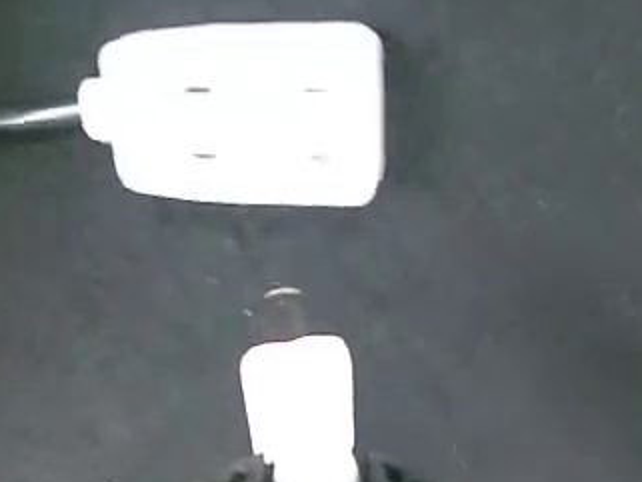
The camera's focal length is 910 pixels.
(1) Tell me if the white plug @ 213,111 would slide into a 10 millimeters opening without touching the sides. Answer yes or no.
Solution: no
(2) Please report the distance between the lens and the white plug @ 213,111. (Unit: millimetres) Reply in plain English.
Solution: Roughly 169 millimeters.
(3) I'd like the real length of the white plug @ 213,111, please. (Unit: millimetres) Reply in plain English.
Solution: 60 millimeters, roughly.
